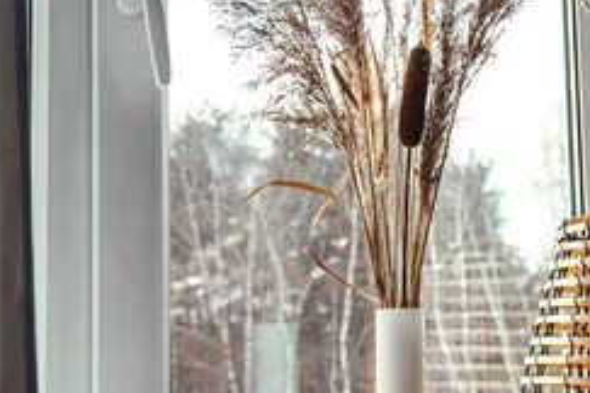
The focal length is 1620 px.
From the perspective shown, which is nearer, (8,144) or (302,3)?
(8,144)

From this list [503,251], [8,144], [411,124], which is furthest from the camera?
[503,251]

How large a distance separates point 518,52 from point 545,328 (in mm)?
368

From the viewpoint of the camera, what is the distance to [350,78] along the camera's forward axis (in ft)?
5.03

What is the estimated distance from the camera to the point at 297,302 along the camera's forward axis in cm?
168

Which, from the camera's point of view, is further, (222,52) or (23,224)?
(222,52)

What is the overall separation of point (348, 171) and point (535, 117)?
1.18 feet

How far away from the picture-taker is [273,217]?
5.52ft

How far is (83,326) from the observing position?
1.56 meters

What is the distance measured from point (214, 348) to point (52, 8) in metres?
0.37

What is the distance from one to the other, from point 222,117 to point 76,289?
0.78 feet

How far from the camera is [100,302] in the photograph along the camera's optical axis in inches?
61.4

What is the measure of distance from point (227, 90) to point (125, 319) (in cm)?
26

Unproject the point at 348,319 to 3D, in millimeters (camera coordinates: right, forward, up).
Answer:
(56, 1700, -128)

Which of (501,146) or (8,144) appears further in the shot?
(501,146)

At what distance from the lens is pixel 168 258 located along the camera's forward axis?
5.31 ft

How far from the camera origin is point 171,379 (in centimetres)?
161

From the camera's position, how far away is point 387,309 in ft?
4.85

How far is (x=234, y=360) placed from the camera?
5.39ft

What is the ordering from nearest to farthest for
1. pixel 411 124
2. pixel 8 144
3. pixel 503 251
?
pixel 8 144 → pixel 411 124 → pixel 503 251

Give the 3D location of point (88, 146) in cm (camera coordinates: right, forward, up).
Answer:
(-20, 158, 5)

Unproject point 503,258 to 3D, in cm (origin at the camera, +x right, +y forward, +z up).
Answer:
(23, 181, -7)

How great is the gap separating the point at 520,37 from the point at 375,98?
359 millimetres
